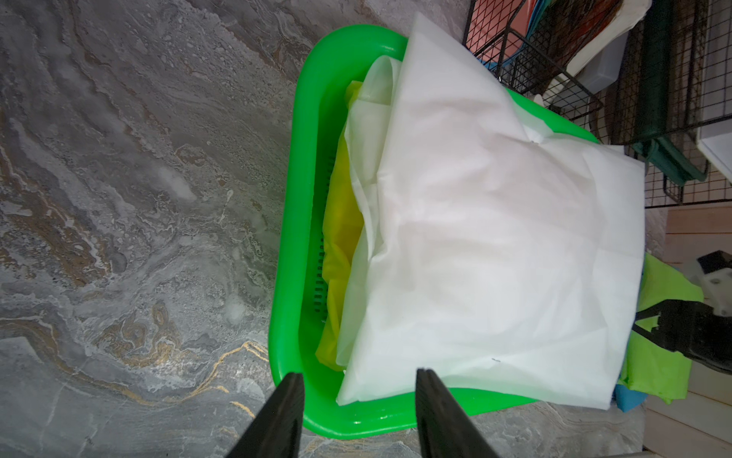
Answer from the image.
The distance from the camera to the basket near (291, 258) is 15.2 centimeters.
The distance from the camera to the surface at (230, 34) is 22.8 centimeters.
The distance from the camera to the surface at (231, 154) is 22.8 centimeters.
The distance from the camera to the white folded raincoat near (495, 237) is 16.6 centimeters.
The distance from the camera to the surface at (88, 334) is 19.0 centimeters.
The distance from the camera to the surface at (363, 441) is 27.5 centimeters.
